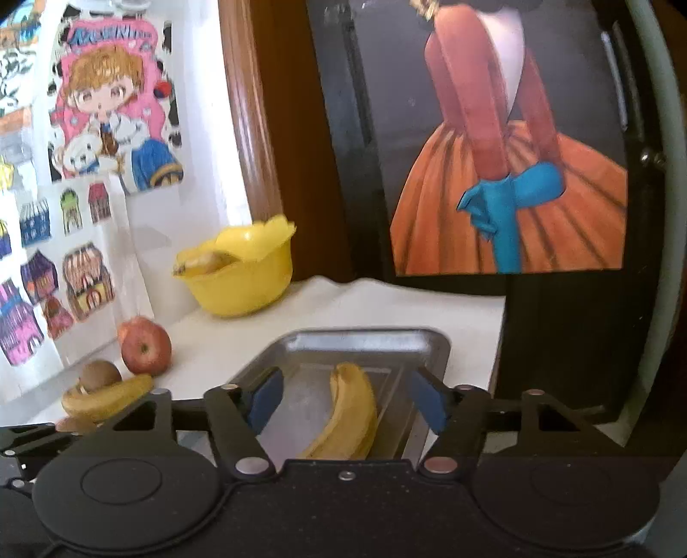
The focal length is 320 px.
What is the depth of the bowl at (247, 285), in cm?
48.3
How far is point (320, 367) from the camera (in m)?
0.327
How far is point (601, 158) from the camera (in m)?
0.509
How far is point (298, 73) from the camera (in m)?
0.564
